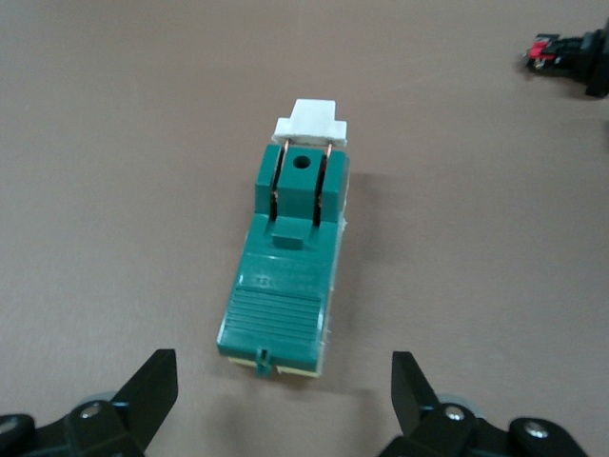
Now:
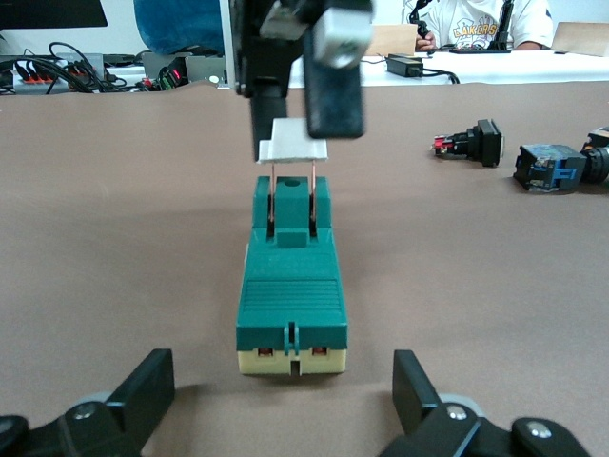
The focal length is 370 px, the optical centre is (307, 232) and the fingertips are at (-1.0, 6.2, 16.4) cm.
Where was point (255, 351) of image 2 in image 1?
[236, 358]
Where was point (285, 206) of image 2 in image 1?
[289, 195]
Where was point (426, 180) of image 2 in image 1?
[498, 113]
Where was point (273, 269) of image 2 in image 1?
[262, 278]
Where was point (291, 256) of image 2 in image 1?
[284, 262]
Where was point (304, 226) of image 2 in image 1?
[307, 216]
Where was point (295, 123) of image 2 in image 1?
[317, 104]
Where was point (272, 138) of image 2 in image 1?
[291, 116]
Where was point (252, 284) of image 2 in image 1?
[239, 293]
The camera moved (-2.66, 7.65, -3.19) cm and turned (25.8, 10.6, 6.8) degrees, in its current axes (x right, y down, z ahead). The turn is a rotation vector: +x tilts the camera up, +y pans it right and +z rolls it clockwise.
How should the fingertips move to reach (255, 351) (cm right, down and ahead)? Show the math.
In image 1: (236, 358)
Lens distortion: small
With the camera's turn undone = (236, 358) rotated by (-25.8, -10.6, -6.8) degrees = (156, 633)
Shift in y = 633 - 351 = 282 px
Pixels from centre = 633 - 232 = 401 px
Depth = (focal length × move down - pixels from centre × move ahead) / shift = (370 × 7.65 - 401 × (-3.19)) / 282 = (2830.5 - (-1279.19)) / 282 = 4109.69 / 282 = 14.6 cm
Right of the camera = (x - centre x) × depth / focal length = (255 - 307) × 14.6 / 370 = -2.1 cm
Down from the camera = (y - centre y) × depth / focal length = (351 - 232) × 14.6 / 370 = 4.7 cm
Offset = (right, down, depth) - fingertips = (-2.1, 4.7, 14.6) - (-1.0, 6.2, 16.4) = (-1.1, -1.5, -1.8) cm
Between the fingers? maybe
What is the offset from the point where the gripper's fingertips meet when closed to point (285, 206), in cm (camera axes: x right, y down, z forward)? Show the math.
In image 1: (289, 195)
Lens distortion: small
With the camera's turn undone = (289, 195) rotated by (-25.8, -10.6, -6.8) degrees = (221, 376)
Shift in y = 376 - 206 = 170 px
Pixels from centre = 376 - 232 = 144 px
Depth = (focal length × move down - pixels from centre × move ahead) / shift = (370 × 7.65 - 144 × (-3.19)) / 170 = (2830.5 - (-459.36)) / 170 = 3289.86 / 170 = 19.4 cm
Right of the camera = (x - centre x) × depth / focal length = (285 - 307) × 19.4 / 370 = -1.2 cm
Down from the camera = (y - centre y) × depth / focal length = (206 - 232) × 19.4 / 370 = -1.4 cm
Offset = (right, down, depth) - fingertips = (-1.2, -1.4, 19.4) - (-1.0, 6.2, 16.4) = (-0.2, -7.6, 3.0) cm
Between the fingers? no
